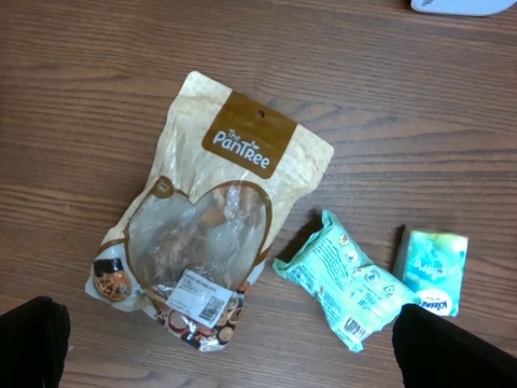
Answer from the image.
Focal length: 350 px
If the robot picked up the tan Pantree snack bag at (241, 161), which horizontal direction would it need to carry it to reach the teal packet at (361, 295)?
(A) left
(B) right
(B)

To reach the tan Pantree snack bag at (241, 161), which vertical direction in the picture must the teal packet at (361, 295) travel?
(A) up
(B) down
(A)

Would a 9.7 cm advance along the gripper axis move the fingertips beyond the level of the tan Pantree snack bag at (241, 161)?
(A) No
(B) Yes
(A)

